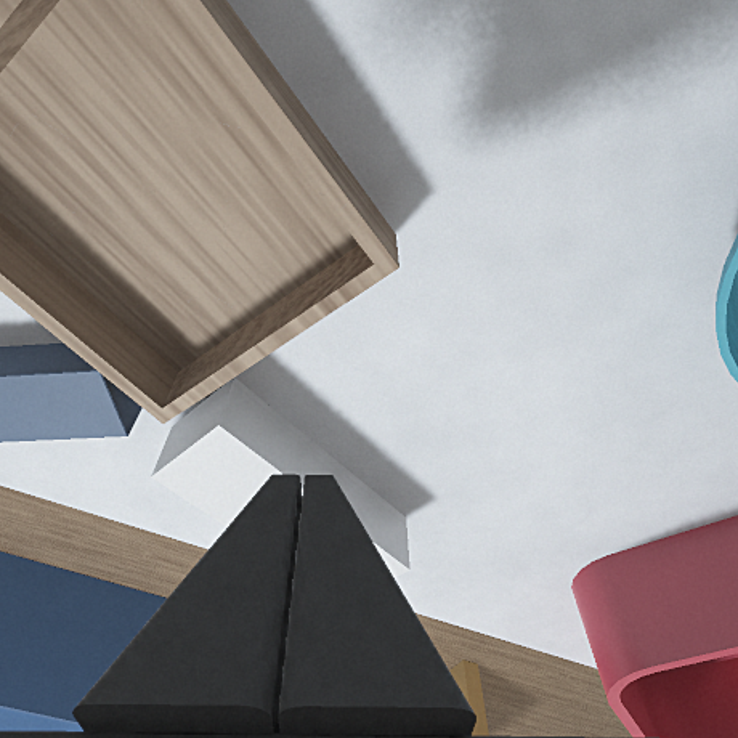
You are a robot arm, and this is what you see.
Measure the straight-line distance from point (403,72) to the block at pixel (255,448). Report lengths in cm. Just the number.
14.7
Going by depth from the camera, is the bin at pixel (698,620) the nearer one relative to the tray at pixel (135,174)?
No
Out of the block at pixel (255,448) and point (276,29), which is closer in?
point (276,29)
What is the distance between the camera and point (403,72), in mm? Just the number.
184
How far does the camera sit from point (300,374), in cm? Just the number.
25.0
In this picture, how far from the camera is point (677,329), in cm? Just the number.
23.8
